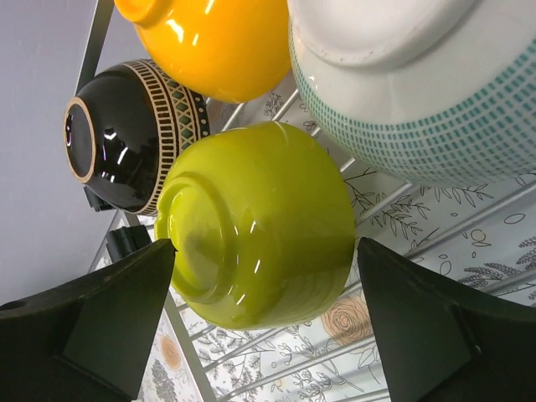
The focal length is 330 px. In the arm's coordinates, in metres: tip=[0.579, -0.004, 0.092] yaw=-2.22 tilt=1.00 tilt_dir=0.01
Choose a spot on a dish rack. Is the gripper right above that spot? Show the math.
Dish rack: at (520, 193)
Where the gripper would land: (265, 247)
Error right in the picture ~ 0.083 m
Error up in the picture ~ 0.025 m
Picture right, in the arm's axes = (cos(yaw), sin(yaw)) = (cos(-2.22), sin(-2.22)) = (-0.605, -0.797)
Picture up, in the arm's axes = (-sin(yaw), cos(yaw)) = (0.797, -0.605)
Move = error right * picture right + error up * picture up = 0.083 * (-0.605, -0.797) + 0.025 * (0.797, -0.605) = (-0.030, -0.081) m
Target = tip + move = (0.579, -0.004) + (-0.030, -0.081) = (0.549, -0.085) m
Distance to move = sqrt((-0.030)**2 + (-0.081)**2) = 0.086 m
Lined up (within 0.02 m)? 0.086 >= 0.02, so no
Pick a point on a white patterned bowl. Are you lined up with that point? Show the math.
White patterned bowl: at (421, 85)
Where the gripper would land: (265, 247)
Error right in the picture ~ 0.071 m
Error up in the picture ~ 0.057 m
Picture right, in the arm's axes = (cos(yaw), sin(yaw)) = (cos(-2.22), sin(-2.22)) = (-0.605, -0.797)
Picture up, in the arm's axes = (-sin(yaw), cos(yaw)) = (0.797, -0.605)
Move = error right * picture right + error up * picture up = 0.071 * (-0.605, -0.797) + 0.057 * (0.797, -0.605) = (0.002, -0.091) m
Target = tip + move = (0.579, -0.004) + (0.002, -0.091) = (0.581, -0.095) m
Distance to move = sqrt(0.002**2 + (-0.091)**2) = 0.091 m
Lined up (within 0.02 m)? 0.091 >= 0.02, so no
